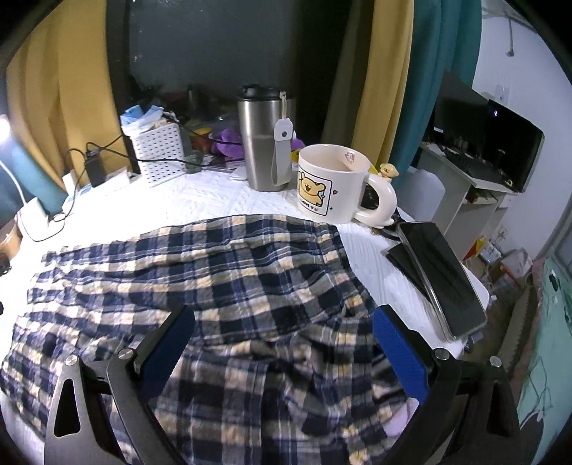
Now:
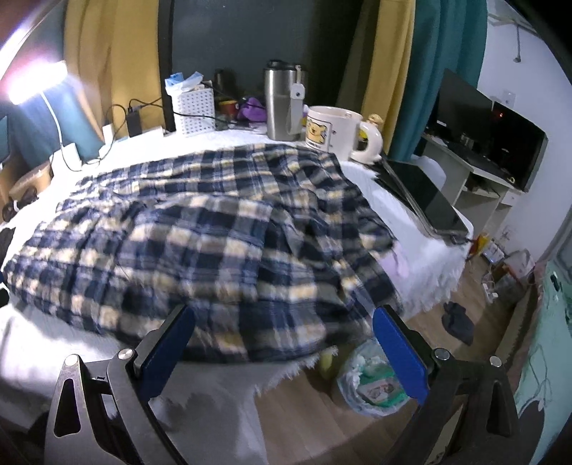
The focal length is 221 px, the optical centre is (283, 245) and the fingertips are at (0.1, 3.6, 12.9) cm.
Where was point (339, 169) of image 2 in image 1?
[346, 261]
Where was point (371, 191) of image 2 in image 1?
[383, 279]
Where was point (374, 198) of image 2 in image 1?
[387, 291]
